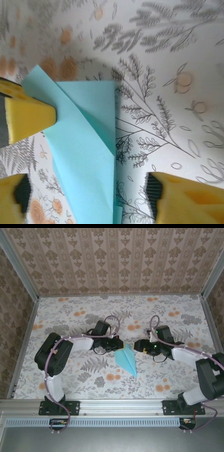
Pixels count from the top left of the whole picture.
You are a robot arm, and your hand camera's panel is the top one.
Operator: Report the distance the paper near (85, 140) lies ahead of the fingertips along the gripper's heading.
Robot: I'd say 2.3 in.
